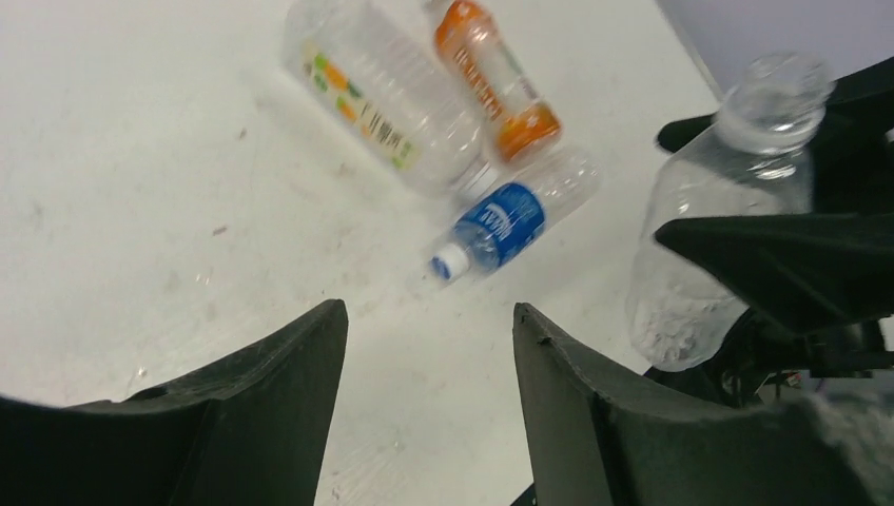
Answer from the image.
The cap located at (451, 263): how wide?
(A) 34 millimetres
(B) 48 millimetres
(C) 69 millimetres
A
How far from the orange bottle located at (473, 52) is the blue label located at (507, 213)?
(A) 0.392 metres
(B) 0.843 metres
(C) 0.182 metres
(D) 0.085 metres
C
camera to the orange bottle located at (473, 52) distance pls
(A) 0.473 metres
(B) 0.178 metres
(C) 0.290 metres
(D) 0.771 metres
A
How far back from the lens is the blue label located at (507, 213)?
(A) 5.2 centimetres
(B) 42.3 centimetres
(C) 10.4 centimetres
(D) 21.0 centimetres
B
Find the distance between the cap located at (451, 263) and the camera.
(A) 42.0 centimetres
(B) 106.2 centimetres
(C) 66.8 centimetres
A
